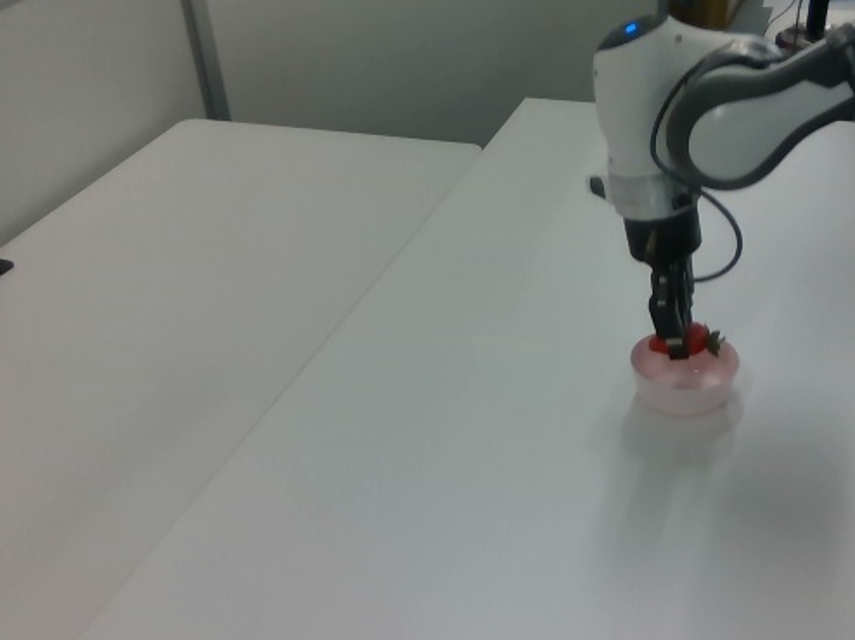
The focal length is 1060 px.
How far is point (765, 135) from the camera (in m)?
0.873
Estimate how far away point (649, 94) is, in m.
0.964
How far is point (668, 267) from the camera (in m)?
1.065
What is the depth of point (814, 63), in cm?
84.5
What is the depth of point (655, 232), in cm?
105.4
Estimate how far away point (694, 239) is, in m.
1.062
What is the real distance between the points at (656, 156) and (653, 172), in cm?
1.7
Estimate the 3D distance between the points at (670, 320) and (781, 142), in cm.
24.5
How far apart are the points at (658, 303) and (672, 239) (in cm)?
6.5
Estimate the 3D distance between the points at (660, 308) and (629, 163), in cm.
15.1
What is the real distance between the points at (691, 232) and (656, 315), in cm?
8.9
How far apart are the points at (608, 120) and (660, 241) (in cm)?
13.4
